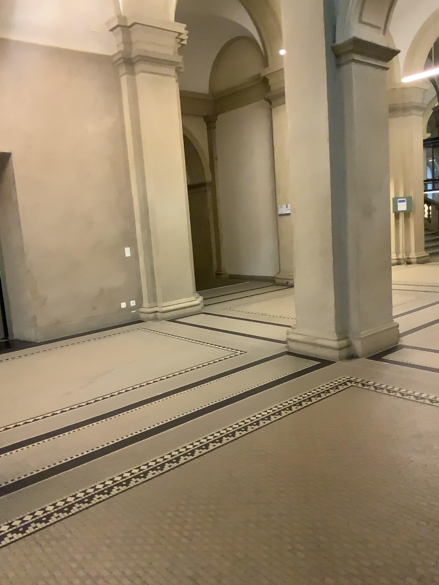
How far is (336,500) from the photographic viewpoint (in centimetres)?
262

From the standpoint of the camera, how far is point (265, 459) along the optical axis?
314cm

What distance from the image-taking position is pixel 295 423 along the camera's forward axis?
3.66 m

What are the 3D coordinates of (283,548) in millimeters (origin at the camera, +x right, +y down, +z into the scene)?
(305, 1232, 2279)

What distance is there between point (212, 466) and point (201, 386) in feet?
5.19

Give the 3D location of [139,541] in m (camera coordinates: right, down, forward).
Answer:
(-0.39, 1.26, 2.40)

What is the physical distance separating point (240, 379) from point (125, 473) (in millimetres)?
1870

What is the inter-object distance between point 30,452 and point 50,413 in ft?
2.42

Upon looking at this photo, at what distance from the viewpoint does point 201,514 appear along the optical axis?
2.59 meters

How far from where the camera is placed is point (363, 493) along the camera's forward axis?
267 centimetres

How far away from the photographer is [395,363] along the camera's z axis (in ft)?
15.5

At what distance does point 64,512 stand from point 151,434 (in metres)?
1.02

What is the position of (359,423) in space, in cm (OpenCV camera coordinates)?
(103, 100, 356)

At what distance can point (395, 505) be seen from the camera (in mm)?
2551

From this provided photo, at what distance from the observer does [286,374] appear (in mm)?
4750

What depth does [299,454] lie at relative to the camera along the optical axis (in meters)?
3.16
